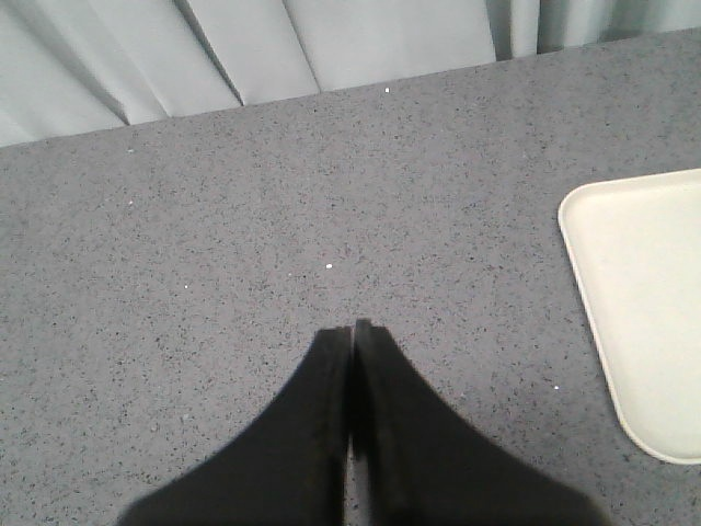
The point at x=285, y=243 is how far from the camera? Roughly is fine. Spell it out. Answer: forty-nine centimetres
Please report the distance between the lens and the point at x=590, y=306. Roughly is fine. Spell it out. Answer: forty centimetres
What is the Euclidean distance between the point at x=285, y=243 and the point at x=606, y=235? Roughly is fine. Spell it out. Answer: twenty-seven centimetres
